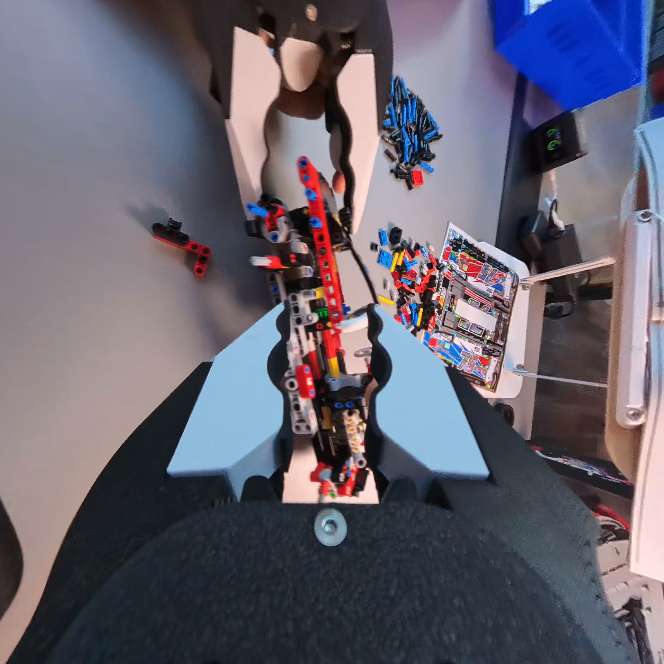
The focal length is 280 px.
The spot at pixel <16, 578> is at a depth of 16.1 cm.
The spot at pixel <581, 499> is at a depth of 35.3 cm.
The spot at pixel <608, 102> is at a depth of 254.8 cm.
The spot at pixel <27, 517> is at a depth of 16.9 cm.
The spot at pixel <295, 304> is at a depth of 18.3 cm.
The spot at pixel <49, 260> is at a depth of 17.4 cm.
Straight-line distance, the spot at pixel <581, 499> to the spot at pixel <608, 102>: 387.6 cm.
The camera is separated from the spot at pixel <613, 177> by 265.5 cm.
